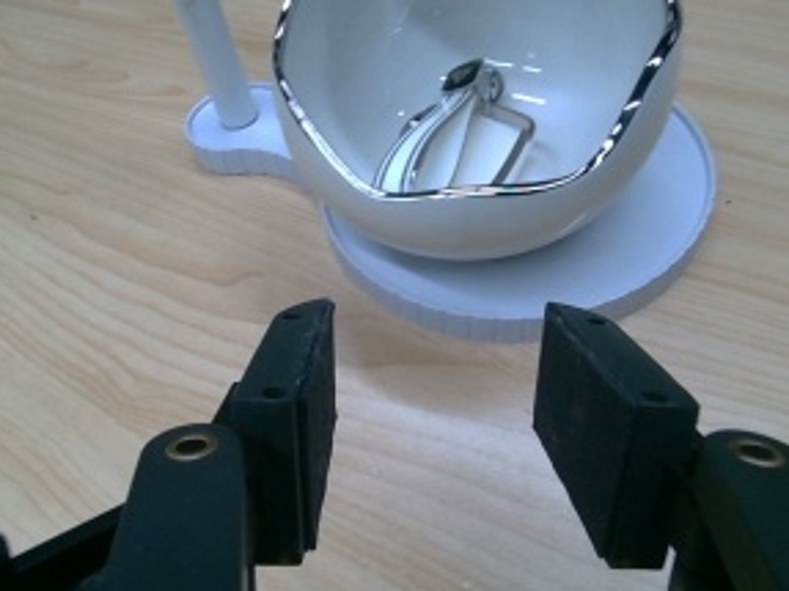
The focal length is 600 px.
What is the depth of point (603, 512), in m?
0.080
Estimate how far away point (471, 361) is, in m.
0.226
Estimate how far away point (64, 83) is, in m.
0.384
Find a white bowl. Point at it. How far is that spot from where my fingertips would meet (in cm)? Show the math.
Where the fingertips would meet: pixel (436, 364), depth ≈ 11.2 cm
White bowl: pixel (581, 56), depth ≈ 23.3 cm
Forward = object depth − fingertip depth = 23.3 − 11.2 = 12.1 cm
Right of the fingertips ≈ 6.7 cm
Down from the fingertips ≈ -11.4 cm
Total distance = √(forward² + right² + down²) = √(12.1² + 6.7² + (-11.4)²) = 17.9 cm
